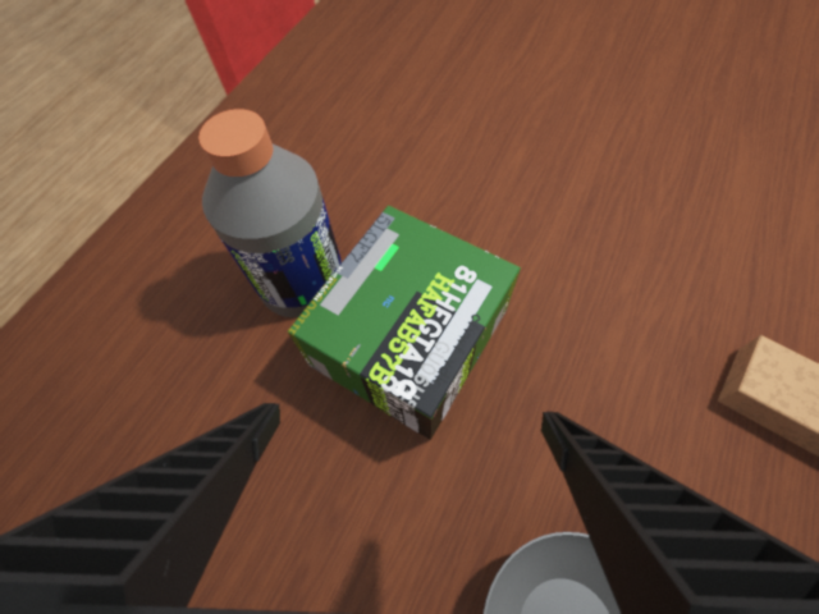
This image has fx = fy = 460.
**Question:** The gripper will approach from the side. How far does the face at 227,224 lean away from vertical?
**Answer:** 34°

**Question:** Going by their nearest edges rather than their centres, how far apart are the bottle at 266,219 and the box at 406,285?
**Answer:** 14 mm

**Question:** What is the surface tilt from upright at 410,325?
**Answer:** 90°

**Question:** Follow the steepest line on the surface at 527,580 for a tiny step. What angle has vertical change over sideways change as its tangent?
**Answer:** 47°

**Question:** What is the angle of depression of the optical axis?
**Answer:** 63°

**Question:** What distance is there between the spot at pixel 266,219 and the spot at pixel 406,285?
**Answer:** 82 mm

